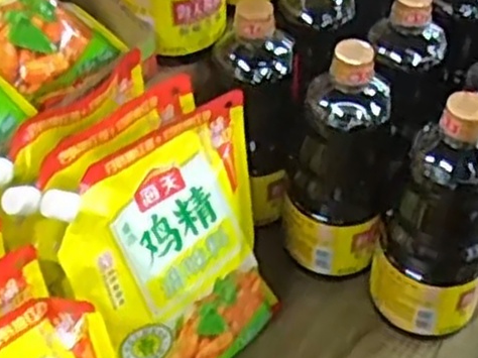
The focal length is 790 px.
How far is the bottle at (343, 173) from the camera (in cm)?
72.6
